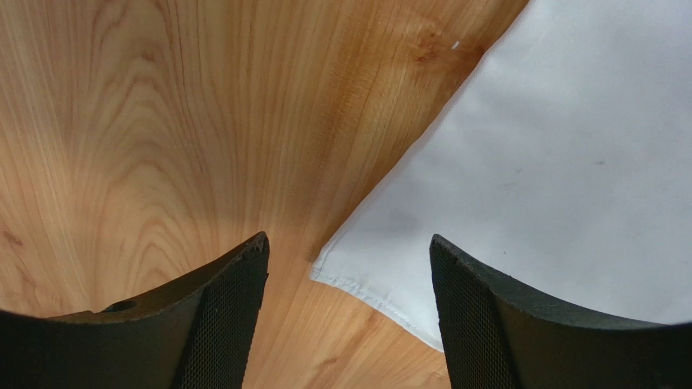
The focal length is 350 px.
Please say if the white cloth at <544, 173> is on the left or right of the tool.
right
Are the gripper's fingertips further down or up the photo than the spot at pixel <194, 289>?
up
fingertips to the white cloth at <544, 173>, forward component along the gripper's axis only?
0.024 m
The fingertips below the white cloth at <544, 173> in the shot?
yes
